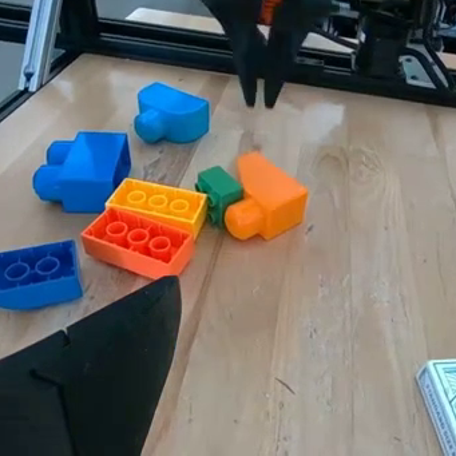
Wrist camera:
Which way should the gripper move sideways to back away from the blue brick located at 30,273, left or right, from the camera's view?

right

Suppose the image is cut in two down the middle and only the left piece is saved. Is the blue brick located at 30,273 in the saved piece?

yes

